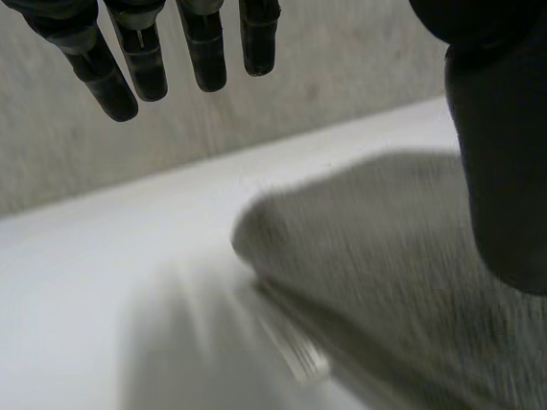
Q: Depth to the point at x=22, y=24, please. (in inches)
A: about 21.1 inches
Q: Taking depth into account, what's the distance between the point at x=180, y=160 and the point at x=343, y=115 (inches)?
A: about 13.1 inches
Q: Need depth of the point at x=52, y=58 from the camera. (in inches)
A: about 22.0 inches
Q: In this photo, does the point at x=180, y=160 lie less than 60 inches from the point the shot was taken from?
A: yep
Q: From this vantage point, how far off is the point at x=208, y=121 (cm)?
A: about 66.8 centimetres
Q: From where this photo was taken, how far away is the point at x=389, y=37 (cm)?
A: about 74.8 centimetres
